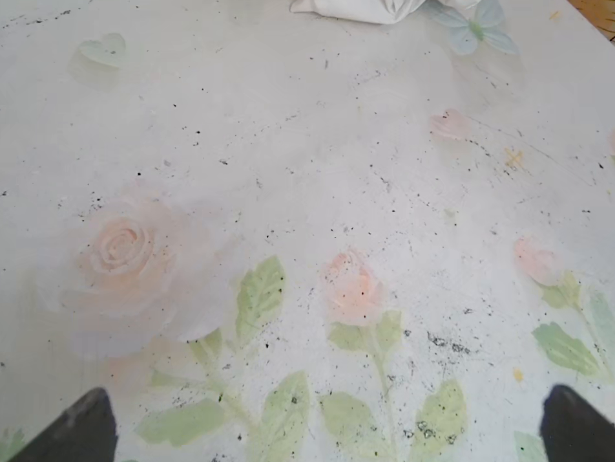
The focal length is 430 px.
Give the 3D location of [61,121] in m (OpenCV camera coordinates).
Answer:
(-0.173, -0.074, 0.312)

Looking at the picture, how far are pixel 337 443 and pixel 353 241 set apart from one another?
119 mm

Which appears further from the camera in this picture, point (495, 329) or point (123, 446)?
point (495, 329)

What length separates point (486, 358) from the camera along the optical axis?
0.307 meters

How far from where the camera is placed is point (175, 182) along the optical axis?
12.24 inches

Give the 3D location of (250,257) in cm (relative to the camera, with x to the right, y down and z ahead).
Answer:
(-3.8, 1.4, 30.2)

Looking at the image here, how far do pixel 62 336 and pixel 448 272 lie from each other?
252 millimetres

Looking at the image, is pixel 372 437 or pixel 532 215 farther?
pixel 532 215

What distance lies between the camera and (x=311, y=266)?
308 mm

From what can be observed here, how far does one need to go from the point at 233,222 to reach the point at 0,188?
0.146 meters

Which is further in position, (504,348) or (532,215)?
(532,215)

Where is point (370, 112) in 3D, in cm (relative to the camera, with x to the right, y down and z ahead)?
(5.5, -9.8, 36.8)

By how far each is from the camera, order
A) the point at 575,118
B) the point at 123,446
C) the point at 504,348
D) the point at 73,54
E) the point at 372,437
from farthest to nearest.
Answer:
the point at 575,118, the point at 73,54, the point at 504,348, the point at 372,437, the point at 123,446

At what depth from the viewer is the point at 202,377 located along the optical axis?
0.272 m

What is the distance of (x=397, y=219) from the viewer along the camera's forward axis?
1.099 feet

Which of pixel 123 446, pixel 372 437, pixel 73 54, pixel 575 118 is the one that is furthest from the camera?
pixel 575 118

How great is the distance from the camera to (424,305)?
12.32 inches

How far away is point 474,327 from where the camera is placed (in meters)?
0.314

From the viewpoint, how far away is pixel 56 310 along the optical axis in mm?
270

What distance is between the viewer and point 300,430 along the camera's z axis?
27.1cm

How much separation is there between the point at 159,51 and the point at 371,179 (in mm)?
198

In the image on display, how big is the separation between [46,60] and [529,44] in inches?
18.31

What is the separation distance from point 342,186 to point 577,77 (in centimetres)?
31.3
